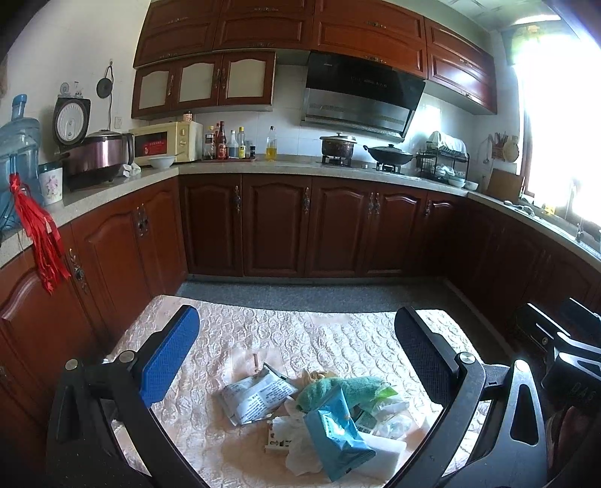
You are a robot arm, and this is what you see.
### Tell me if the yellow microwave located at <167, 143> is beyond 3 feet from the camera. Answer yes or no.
Yes.

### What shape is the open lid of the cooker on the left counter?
Round

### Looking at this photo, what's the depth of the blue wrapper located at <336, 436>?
0.6 feet.

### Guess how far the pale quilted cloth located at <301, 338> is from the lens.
1.6 feet.

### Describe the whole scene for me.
This is a kitchen with dark reddish-brown wooden cabinets, a light countertop along three sides and a bright window on the right. A pot and a black wok sit on the stove below a dark range hood, with bottles and a microwave further left. In front, two black gripper jaws frame a pale quilted cloth with a pile of crumpled wrappers and other items on it.

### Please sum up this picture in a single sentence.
A robot gripper with two black jaws is held over a pale quilted cloth with a pile of wrappers and other items on it, in a kitchen with dark reddish-brown cabinets.

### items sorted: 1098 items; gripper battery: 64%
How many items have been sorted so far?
1098 items

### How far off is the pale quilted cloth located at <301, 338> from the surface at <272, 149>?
4.6 feet.

